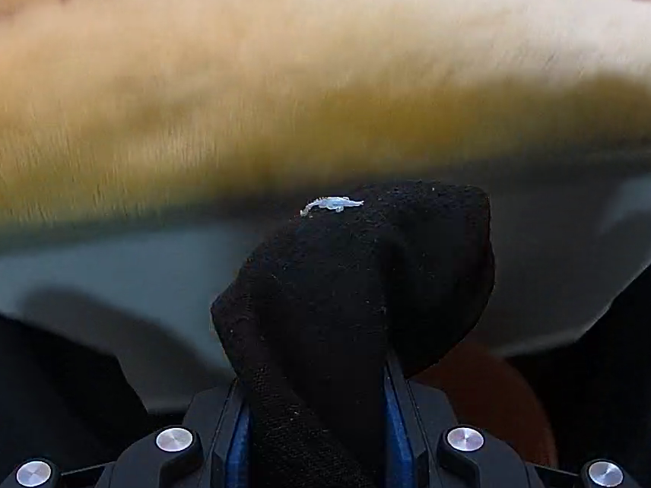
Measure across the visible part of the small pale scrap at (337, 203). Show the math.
Actual size ~ 1.4 cm
Edge pixels: (304, 208), (359, 200)
Size in the image = sqrt((359 - 304)**2 + (208 - 200)**2) = 56 px
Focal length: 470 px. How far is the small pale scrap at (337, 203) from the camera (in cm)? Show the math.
Depth = focal length * actual size / size in the image = 470 * 1.4 / 56 = 11.8 cm
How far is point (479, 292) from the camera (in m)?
0.127
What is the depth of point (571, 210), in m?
0.290
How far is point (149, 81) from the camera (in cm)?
18.7
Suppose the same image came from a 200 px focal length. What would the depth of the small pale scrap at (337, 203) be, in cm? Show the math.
Depth = focal length * actual size / size in the image = 200 * 1.4 / 56 = 5.0 cm
